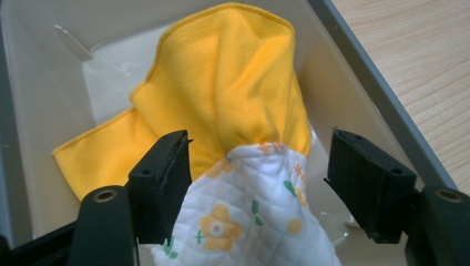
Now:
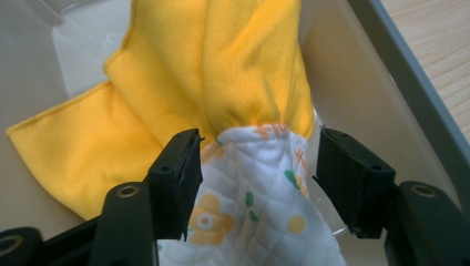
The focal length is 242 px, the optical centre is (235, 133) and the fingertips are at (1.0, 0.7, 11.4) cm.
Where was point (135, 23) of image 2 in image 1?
[158, 62]
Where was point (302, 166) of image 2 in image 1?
[301, 179]
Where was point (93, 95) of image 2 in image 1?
[120, 120]
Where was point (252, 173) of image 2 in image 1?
[256, 183]
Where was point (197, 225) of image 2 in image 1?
[210, 233]
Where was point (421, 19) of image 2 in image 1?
[406, 47]
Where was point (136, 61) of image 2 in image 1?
[158, 91]
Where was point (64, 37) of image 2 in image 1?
[93, 70]
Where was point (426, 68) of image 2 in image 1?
[413, 90]
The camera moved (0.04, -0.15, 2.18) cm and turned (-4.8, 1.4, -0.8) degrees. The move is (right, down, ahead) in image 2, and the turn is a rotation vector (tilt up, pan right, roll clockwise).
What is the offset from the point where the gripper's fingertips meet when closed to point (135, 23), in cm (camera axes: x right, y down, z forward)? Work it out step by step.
Same point in image 1: (158, 62)
Lens distortion: small
With the camera's turn undone = (158, 62) rotated by (4.8, -1.4, 0.8) degrees = (150, 38)
Disparity in x = 150 - 135 = 15 px
Pixels from centre = 150 - 235 = -85 px
Depth = (focal length × move right - pixels from centre × move ahead) / disparity = (242 × 0.04 - (-85) × 2.18) / 15 = (9.68 - (-185.3)) / 15 = 194.98 / 15 = 13.0 cm
Right of the camera = (x - centre x) × depth / focal length = (135 - 235) × 13.0 / 242 = -5.4 cm
Down from the camera = (y - centre y) × depth / focal length = (23 - 133) × 13.0 / 242 = -5.9 cm
From the fingertips = (right, down, depth) - fingertips = (-5.4, -5.9, 13.0) - (1.0, 0.7, 11.4) = (-6.4, -6.6, 1.6) cm
Is that point where the fingertips would close? no
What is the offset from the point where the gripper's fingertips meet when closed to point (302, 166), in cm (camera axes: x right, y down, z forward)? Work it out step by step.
Same point in image 1: (301, 179)
Lens distortion: small
With the camera's turn undone = (301, 179) rotated by (4.8, -1.4, 0.8) degrees = (293, 159)
Disparity in x = 293 - 302 = -9 px, too small to triangulate
Depth ≈ 13.6 cm
Right of the camera = (x - centre x) × depth / focal length = (302 - 235) × 13.6 / 242 = 3.8 cm
Down from the camera = (y - centre y) × depth / focal length = (166 - 133) × 13.6 / 242 = 1.9 cm
From the fingertips = (right, down, depth) - fingertips = (3.8, 1.9, 13.6) - (1.0, 0.7, 11.4) = (2.8, 1.2, 2.2) cm
Is that point where the fingertips would close? no
